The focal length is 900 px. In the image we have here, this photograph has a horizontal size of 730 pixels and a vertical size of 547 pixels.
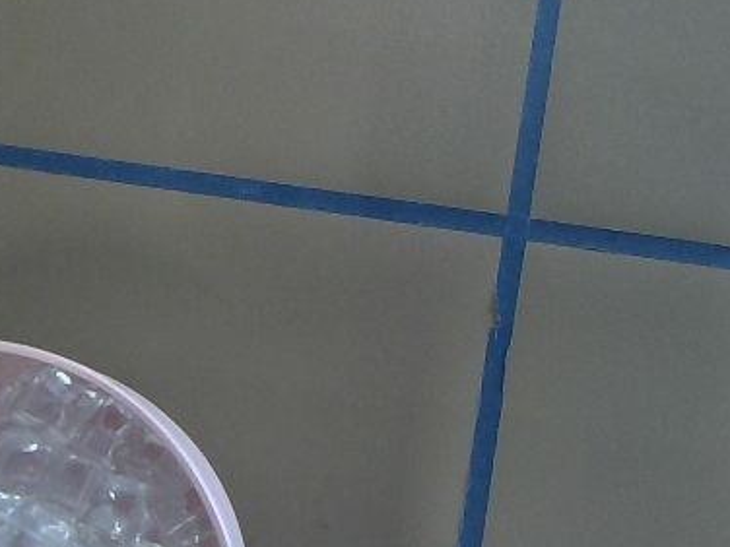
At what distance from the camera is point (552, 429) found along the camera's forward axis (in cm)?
38.5

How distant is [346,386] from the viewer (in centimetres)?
39.8

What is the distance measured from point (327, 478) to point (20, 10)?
26.2 cm

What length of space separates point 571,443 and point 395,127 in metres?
0.159

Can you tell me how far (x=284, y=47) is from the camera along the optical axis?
0.412 meters

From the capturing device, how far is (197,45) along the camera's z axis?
1.372 ft

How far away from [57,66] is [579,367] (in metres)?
0.277

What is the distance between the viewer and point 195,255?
41.1 centimetres

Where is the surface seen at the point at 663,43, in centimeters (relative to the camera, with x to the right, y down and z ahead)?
(13.3, -10.3, 38.9)

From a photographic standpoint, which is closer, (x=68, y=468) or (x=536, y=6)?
(x=68, y=468)

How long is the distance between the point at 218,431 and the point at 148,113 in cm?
14.9

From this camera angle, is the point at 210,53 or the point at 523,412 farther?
the point at 210,53

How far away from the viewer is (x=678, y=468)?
1.236 feet

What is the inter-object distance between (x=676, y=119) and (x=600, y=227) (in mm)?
59

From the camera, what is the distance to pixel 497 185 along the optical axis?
395mm

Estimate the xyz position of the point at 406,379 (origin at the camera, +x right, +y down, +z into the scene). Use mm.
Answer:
(18, 46, 395)

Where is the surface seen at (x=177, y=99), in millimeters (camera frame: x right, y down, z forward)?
(-86, -81, 418)

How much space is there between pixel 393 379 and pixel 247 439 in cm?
6.9

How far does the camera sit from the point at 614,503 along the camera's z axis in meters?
0.379

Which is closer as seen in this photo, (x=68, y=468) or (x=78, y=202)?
(x=68, y=468)

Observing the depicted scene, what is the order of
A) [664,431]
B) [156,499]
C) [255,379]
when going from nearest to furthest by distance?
[156,499] → [664,431] → [255,379]

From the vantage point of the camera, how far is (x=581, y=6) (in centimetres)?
39.5

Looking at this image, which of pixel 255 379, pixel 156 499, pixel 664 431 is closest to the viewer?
pixel 156 499
